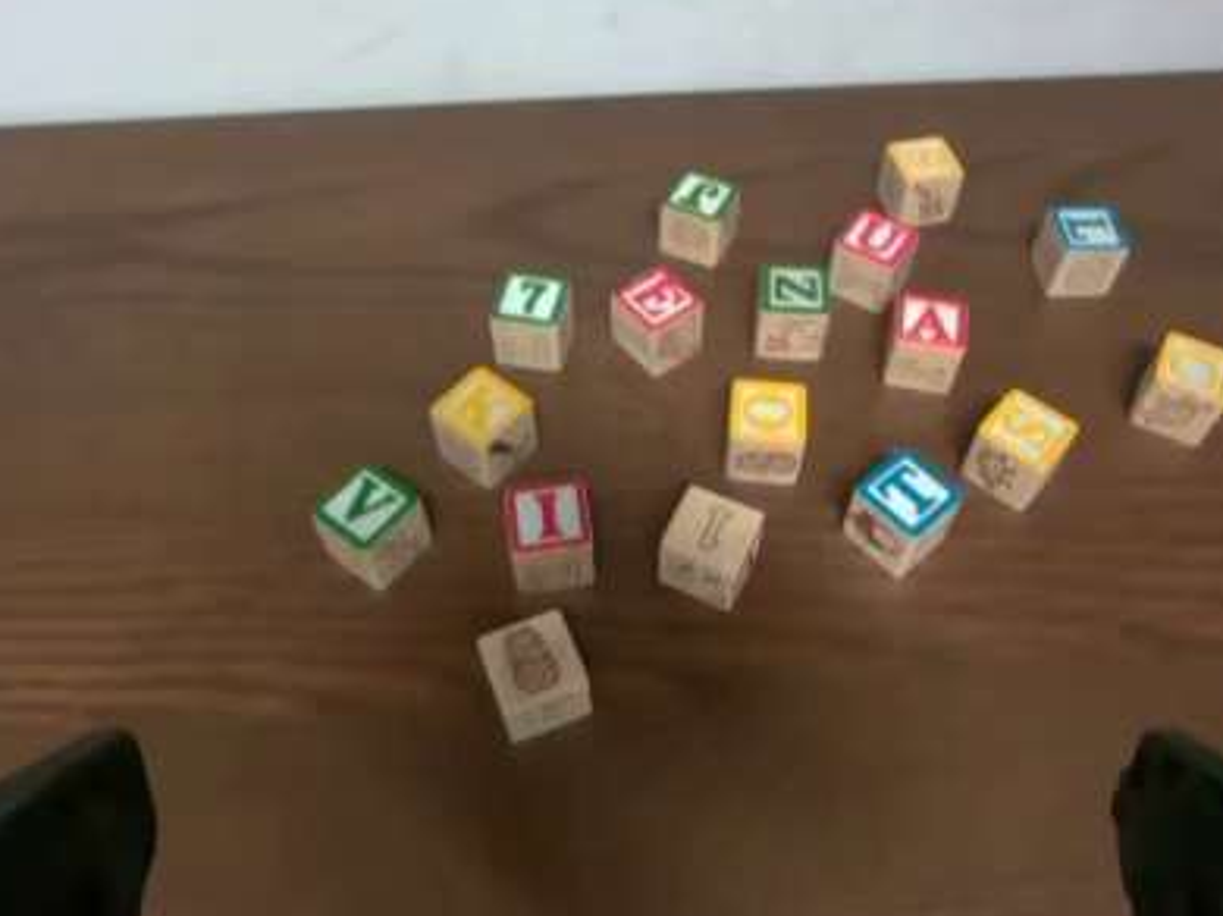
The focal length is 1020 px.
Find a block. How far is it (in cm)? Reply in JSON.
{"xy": [371, 522], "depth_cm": 37.5}
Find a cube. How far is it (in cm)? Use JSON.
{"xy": [907, 494], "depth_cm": 38.1}
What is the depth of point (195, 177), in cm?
54.0
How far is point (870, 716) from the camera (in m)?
0.362
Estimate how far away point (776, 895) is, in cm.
32.7
